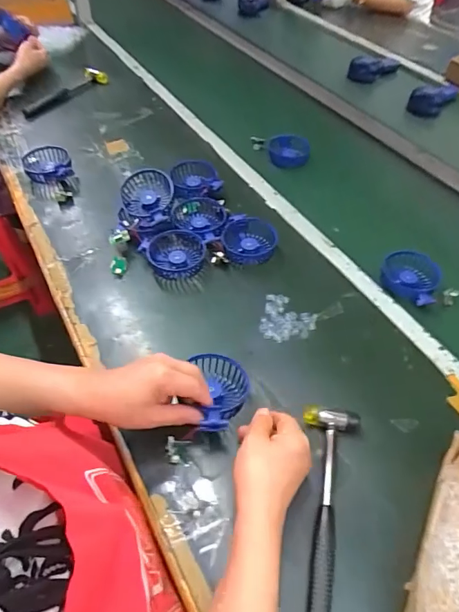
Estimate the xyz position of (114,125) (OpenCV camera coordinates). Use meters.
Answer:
(-0.241, -0.378, 0.897)

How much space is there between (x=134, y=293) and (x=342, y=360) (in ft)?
1.040

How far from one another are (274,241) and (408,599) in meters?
0.477

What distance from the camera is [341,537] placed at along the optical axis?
1.477 feet

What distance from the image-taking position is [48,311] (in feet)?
4.248

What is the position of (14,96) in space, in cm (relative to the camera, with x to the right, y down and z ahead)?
(-44.1, -43.0, 87.9)

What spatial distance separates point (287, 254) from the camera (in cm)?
69.9

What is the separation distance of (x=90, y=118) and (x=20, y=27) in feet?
0.757

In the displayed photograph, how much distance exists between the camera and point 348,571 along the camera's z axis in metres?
0.431

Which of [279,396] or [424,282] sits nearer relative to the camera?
[279,396]

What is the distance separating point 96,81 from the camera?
94.1cm

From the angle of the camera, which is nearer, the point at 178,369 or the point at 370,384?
the point at 178,369

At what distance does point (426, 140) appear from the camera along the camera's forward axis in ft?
3.610

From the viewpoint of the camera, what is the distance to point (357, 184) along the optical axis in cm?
84.9

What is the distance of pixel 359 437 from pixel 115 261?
0.412 meters

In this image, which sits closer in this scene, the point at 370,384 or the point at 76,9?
the point at 370,384

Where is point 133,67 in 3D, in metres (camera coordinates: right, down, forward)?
(-0.222, -0.553, 0.994)

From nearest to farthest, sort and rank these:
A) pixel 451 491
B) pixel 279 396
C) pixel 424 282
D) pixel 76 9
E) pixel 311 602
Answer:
pixel 311 602 < pixel 451 491 < pixel 279 396 < pixel 424 282 < pixel 76 9

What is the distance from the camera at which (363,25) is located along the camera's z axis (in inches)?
61.91

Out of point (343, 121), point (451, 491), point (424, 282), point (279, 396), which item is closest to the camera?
point (451, 491)

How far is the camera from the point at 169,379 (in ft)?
1.430

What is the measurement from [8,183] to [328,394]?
2.131 ft

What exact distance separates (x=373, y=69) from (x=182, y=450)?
1.199m
